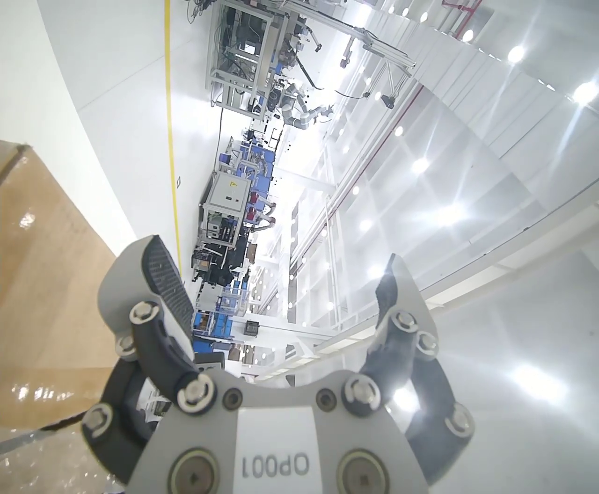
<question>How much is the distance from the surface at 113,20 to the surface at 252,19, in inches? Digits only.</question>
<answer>105.3</answer>
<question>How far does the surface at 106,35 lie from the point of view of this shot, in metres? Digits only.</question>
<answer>1.005</answer>
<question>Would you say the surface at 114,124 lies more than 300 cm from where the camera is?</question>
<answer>no</answer>
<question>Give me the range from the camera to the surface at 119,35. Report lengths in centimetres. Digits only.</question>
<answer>109.3</answer>
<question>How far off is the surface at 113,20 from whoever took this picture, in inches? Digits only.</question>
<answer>39.7</answer>
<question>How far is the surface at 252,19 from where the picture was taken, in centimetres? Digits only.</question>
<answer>285.1</answer>
